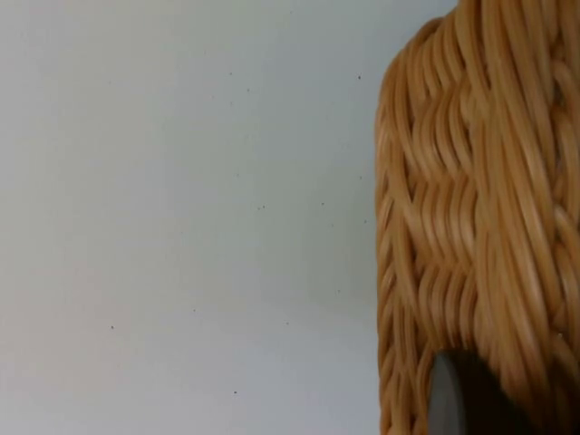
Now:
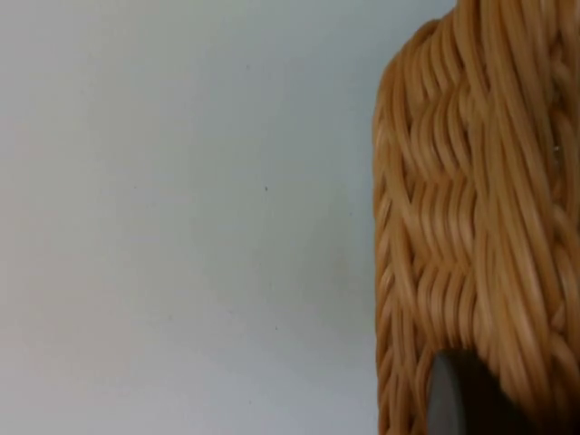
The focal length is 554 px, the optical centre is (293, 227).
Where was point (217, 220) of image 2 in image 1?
[312, 112]
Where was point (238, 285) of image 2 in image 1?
[333, 179]
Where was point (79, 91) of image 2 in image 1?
out of view
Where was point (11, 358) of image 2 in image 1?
[125, 241]
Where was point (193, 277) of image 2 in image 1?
[290, 170]
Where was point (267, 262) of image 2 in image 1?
[362, 157]
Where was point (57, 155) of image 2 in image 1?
[159, 39]
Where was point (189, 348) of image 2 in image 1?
[287, 240]
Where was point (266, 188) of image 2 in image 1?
[362, 79]
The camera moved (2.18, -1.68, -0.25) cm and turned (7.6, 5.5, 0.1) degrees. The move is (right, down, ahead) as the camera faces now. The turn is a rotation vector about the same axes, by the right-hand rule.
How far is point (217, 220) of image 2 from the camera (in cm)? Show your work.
Match in image 1: (312, 112)
Lens distortion: small
Without the rotation = (312, 112) rotated by (-7.6, -5.5, -0.1) degrees = (259, 187)
Parallax in x = 259 − 217 = 42 px
Pixels from centre = 259 − 293 = -34 px
Depth = (focal length × move right − pixels from centre × move ahead) / parallax = (554 × 2.18 − (-34) × (-0.25)) / 42 = (1207.72 − 8.5) / 42 = 1199.22 / 42 = 28.6 cm
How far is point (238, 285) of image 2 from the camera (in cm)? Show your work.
Match in image 1: (333, 179)
Lens distortion: small
Without the rotation = (333, 179) rotated by (-7.6, -5.5, -0.1) degrees = (280, 253)
Parallax in x = 280 − 238 = 42 px
Pixels from centre = 280 − 293 = -13 px
Depth = (focal length × move right − pixels from centre × move ahead) / parallax = (554 × 2.18 − (-13) × (-0.25)) / 42 = (1207.72 − 3.25) / 42 = 1204.47 / 42 = 28.7 cm
